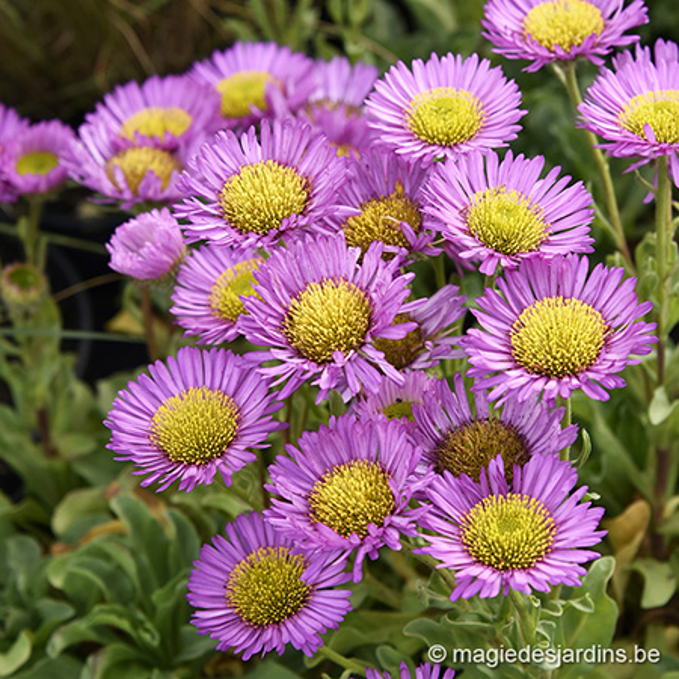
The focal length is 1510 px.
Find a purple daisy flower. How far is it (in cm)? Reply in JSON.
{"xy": [557, 331], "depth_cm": 30.4}
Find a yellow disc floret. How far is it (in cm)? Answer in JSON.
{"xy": [559, 337], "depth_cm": 30.3}
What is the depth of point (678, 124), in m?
0.333
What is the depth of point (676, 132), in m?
0.331
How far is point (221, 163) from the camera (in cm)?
34.1
